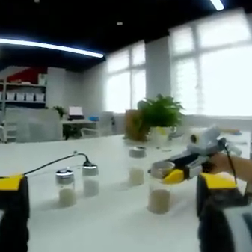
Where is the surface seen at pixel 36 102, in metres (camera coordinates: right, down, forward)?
(-2.890, -0.694, 4.397)

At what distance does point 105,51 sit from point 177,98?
275.5 centimetres

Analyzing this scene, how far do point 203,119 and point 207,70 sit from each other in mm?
821

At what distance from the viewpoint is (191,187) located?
458 millimetres

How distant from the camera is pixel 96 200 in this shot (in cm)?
39.2

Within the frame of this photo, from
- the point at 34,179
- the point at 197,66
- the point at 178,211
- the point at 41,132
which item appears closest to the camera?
the point at 178,211

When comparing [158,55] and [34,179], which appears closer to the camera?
[34,179]

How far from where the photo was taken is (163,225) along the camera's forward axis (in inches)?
11.35

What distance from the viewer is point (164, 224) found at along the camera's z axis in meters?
0.290

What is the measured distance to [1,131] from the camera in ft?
6.469

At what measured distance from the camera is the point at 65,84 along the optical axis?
200.07 inches

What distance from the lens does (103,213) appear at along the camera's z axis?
33.5 centimetres

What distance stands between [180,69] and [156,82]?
1.995 feet

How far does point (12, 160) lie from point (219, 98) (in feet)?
8.714

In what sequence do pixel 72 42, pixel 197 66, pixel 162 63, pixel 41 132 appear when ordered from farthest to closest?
1. pixel 72 42
2. pixel 162 63
3. pixel 197 66
4. pixel 41 132

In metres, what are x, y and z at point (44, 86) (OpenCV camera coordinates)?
(-2.706, -1.275, 4.554)

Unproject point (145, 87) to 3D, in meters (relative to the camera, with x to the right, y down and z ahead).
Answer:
(0.432, -0.825, 3.320)

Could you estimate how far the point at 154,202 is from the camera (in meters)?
0.341

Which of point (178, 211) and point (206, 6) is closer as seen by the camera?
point (178, 211)

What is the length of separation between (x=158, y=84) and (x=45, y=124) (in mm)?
2370

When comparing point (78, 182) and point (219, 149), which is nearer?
point (219, 149)

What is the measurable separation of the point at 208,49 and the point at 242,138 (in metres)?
1.783

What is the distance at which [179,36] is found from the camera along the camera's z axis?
253.2 cm
